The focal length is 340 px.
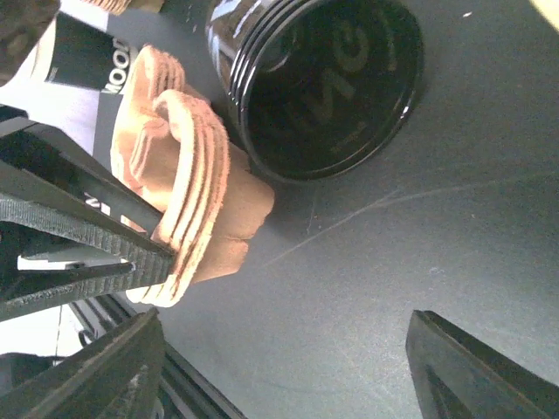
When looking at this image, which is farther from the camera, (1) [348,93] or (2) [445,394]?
(1) [348,93]

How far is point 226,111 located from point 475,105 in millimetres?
191

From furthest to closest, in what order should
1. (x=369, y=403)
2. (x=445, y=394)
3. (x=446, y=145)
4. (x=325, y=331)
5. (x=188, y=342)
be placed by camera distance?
(x=188, y=342) → (x=325, y=331) → (x=369, y=403) → (x=446, y=145) → (x=445, y=394)

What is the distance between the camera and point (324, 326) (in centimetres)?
20.5

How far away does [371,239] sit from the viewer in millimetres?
185

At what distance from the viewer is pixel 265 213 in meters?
0.19

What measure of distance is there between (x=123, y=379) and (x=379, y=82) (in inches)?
6.85

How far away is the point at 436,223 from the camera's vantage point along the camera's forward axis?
0.16 meters

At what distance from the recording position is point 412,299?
6.60 inches

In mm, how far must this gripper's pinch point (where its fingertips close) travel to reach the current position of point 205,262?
79

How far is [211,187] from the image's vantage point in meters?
0.14

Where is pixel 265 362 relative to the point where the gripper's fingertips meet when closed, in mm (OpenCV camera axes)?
(-10, 73, 144)

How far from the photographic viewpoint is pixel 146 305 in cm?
38.1

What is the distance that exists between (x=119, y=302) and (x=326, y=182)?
35.1 cm

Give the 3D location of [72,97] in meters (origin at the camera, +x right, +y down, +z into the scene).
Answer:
(-0.337, -0.188, 0.559)

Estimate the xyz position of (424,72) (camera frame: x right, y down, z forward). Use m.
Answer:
(0.074, -0.069, 0.169)

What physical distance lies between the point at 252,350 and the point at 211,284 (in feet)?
0.22

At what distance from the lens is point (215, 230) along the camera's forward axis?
163 millimetres

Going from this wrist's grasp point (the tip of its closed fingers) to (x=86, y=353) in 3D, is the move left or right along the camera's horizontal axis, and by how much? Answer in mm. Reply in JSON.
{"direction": "left", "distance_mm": 41}

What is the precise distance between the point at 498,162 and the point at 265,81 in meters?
0.15

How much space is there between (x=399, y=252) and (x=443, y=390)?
0.324ft

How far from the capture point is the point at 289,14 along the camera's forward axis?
119 millimetres

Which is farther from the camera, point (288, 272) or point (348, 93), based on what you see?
point (288, 272)

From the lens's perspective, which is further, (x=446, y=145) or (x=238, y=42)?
(x=446, y=145)

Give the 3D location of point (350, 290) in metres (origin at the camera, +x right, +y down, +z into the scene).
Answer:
(0.042, 0.045, 0.193)

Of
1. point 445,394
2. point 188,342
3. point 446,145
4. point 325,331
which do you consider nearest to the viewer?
point 445,394

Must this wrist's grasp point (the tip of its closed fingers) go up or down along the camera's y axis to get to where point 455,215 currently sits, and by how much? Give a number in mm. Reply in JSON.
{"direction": "up", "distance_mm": 31}
